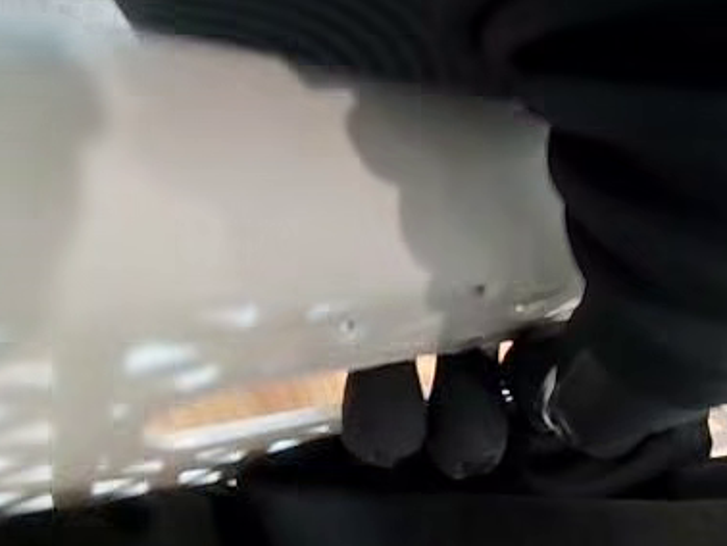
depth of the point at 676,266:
5.8 centimeters
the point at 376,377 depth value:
10.6 centimeters
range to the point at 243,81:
7.2 centimeters
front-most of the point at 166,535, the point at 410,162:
the point at 410,162
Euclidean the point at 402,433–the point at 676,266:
6.0 centimeters
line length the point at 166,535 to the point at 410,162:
8.7 centimeters
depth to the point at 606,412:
8.5 centimeters
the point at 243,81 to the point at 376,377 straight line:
5.4 centimeters
